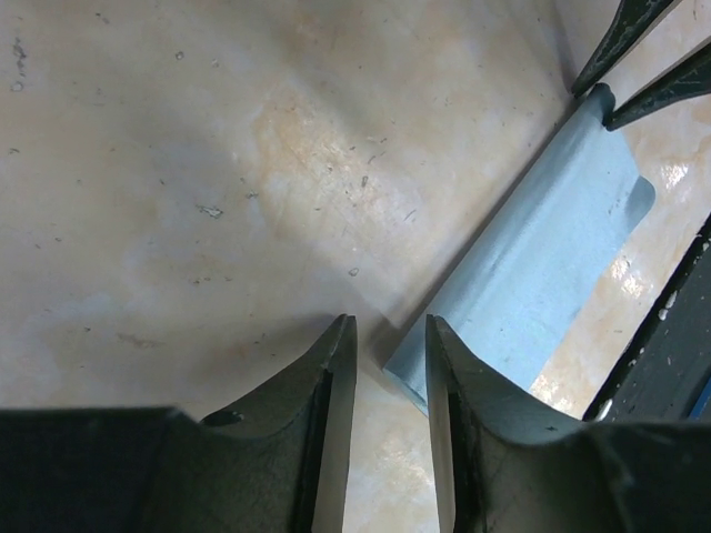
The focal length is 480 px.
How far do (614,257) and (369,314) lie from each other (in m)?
0.124

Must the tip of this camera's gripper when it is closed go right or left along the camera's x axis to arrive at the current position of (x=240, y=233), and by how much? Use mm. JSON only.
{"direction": "left", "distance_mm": 43}

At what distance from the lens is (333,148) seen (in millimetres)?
146

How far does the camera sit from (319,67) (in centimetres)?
14.1

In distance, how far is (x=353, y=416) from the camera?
0.160m

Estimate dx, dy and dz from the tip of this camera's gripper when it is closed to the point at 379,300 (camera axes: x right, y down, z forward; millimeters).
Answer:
(-3, -8, 10)

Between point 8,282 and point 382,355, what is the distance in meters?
0.104

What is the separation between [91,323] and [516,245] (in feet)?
0.462

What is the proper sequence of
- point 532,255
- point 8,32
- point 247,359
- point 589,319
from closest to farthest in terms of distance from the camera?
point 8,32 → point 247,359 → point 532,255 → point 589,319

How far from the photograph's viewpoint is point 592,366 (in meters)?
0.209

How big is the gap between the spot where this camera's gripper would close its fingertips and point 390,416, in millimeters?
37

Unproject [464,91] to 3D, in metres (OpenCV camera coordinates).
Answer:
(0.038, -0.060, 0.163)

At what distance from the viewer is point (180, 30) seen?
0.410ft

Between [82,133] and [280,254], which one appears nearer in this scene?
[82,133]

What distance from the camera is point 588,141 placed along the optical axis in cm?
18.9

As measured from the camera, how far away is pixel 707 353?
0.803 feet

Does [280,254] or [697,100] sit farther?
[697,100]

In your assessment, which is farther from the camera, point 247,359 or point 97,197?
point 247,359

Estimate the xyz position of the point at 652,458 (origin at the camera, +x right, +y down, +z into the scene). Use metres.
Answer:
(0.020, 0.013, 0.030)

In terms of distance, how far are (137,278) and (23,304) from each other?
25 mm

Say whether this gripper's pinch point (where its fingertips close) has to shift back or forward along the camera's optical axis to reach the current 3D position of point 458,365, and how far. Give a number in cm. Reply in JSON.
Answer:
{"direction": "back", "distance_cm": 4.9}

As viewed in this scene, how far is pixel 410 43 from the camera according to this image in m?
0.152

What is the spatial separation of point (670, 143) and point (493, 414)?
0.206 meters

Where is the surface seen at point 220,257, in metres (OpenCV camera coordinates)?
(-0.037, -0.003, 0.136)

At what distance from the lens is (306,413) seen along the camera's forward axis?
7.7 cm

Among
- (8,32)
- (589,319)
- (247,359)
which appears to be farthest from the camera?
(589,319)

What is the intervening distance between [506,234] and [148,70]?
127 millimetres
